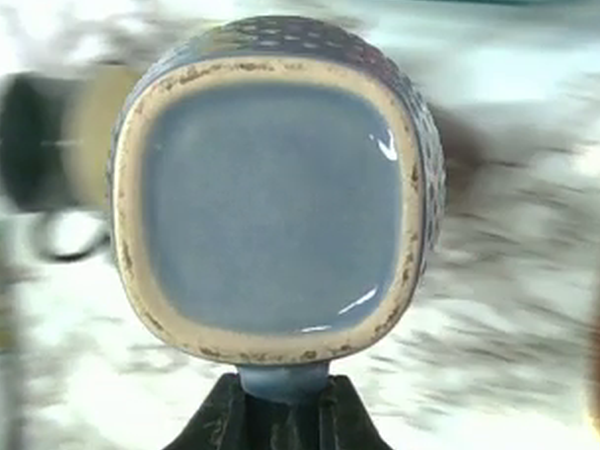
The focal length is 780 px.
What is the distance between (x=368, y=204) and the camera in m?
0.105

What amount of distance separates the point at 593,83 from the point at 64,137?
30.7 centimetres

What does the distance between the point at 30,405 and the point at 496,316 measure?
0.475 meters

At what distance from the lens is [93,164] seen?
47.3cm

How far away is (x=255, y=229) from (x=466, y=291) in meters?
0.299

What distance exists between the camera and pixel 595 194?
34.4 cm

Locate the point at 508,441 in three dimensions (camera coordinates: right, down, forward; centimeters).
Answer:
(10.3, 10.7, 37.3)

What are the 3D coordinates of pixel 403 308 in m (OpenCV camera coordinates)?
(0.015, 0.012, 0.109)

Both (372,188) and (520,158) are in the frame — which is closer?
(372,188)

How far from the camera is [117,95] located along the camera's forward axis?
0.467m

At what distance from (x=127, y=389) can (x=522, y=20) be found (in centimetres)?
39.2

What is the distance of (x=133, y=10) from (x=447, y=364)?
343 mm

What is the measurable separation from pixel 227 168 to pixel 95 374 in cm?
54.9

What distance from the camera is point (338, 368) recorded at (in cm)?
44.6

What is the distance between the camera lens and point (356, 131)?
104 millimetres

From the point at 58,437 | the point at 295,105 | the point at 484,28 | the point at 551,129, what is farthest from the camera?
the point at 58,437

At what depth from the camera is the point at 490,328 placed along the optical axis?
38.0 centimetres

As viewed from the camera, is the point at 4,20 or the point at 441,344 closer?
the point at 441,344

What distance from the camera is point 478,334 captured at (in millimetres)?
384

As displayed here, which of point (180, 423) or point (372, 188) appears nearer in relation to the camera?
point (372, 188)

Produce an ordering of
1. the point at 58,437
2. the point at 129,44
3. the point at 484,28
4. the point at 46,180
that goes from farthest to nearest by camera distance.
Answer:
the point at 58,437, the point at 129,44, the point at 46,180, the point at 484,28

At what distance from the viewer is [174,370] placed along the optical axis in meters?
0.549

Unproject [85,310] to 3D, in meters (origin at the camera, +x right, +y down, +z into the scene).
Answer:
(-0.172, 0.070, 0.624)
